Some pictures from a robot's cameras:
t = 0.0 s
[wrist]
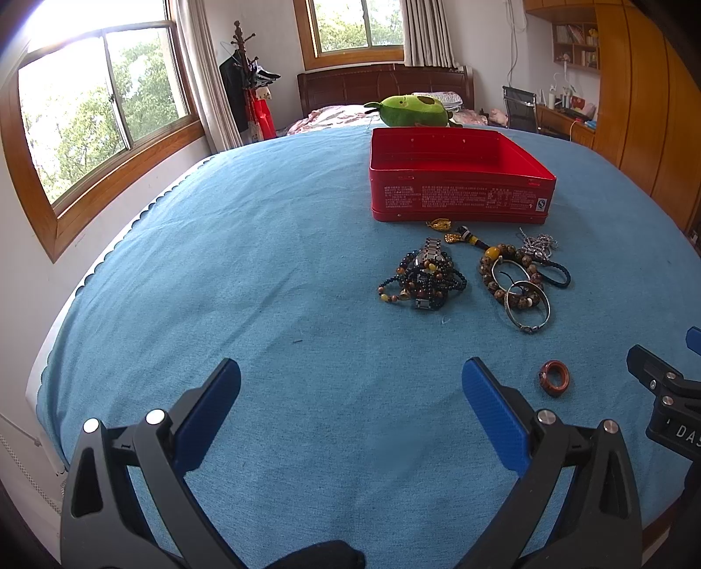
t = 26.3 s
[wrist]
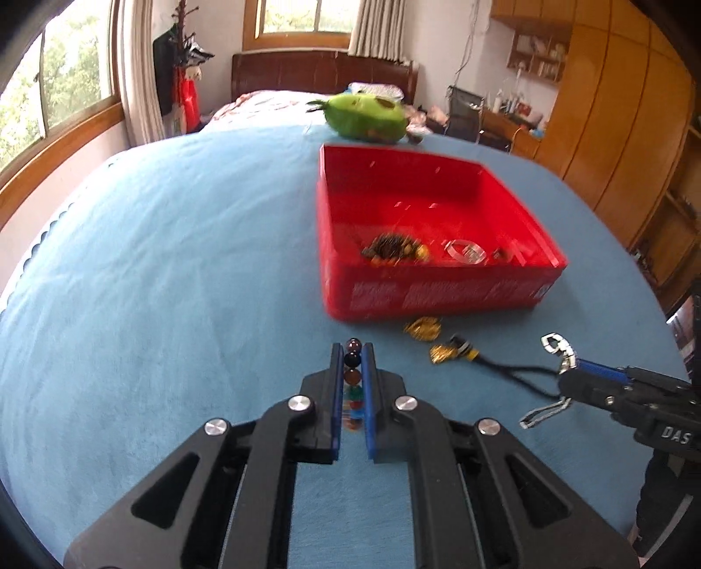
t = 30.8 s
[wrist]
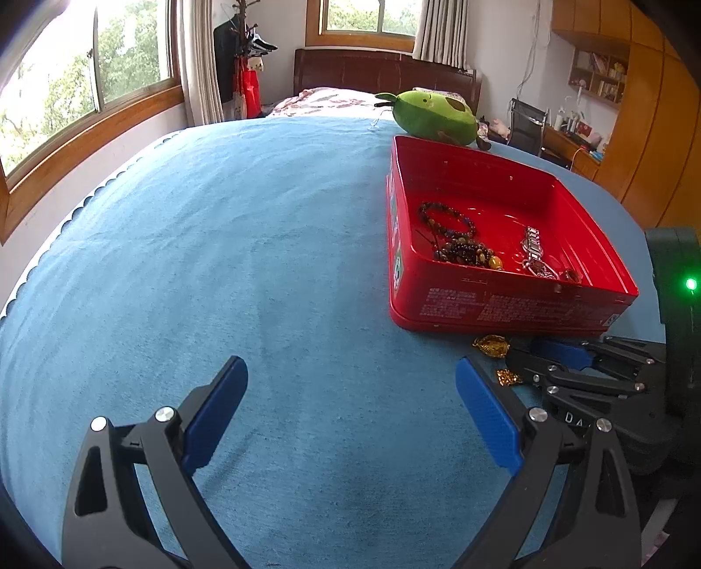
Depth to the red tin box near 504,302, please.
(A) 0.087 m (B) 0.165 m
B
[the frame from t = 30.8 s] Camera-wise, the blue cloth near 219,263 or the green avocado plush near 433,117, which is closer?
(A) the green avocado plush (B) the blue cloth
B
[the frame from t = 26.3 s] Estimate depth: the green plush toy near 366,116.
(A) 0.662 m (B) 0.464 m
B
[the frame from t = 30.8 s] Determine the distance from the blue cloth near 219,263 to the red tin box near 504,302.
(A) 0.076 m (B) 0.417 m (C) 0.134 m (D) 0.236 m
D
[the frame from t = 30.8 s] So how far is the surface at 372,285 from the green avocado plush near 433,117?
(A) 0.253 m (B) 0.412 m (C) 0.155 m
B
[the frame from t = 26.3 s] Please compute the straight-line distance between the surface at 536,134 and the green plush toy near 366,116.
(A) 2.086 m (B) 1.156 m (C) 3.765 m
A
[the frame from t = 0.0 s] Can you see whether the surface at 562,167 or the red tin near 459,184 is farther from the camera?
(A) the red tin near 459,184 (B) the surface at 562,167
B
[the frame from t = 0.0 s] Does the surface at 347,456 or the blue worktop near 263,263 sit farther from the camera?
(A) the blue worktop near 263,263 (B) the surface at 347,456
A
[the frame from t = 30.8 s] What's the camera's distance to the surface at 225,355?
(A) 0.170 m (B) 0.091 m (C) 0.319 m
A
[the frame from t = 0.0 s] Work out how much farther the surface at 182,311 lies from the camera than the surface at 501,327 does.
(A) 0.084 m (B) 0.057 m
B
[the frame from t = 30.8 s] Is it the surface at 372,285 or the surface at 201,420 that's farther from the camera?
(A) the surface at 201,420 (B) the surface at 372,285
B
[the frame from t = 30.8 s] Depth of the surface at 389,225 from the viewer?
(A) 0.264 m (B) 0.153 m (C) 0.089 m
A
